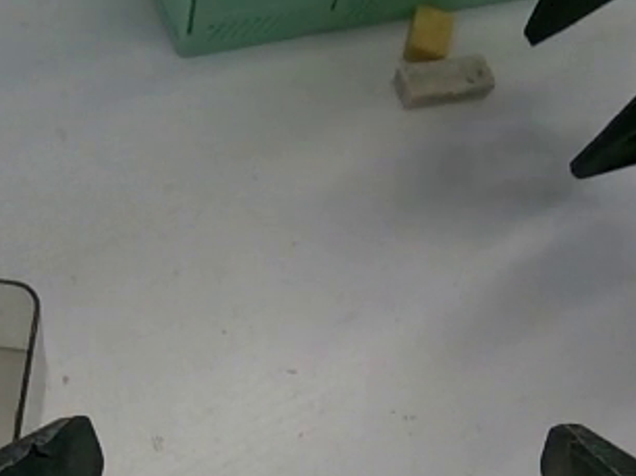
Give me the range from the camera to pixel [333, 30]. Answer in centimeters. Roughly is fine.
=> 46 cm
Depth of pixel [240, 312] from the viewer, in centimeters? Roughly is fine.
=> 36 cm
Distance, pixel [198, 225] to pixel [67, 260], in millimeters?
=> 60 mm
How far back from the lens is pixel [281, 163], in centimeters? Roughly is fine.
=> 41 cm
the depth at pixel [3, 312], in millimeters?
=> 301 mm
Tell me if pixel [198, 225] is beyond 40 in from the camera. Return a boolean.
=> false
